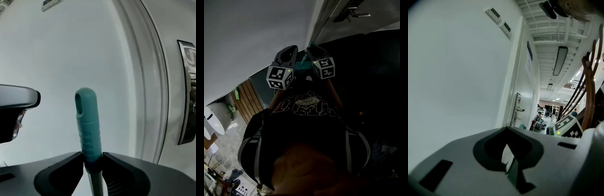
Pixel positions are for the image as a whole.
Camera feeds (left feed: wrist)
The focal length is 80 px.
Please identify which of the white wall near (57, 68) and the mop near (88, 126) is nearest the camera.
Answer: the mop
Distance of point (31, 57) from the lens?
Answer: 0.269 m
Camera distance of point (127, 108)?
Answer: 0.221 m
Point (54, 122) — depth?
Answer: 0.273 m
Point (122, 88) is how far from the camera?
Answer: 0.220 m
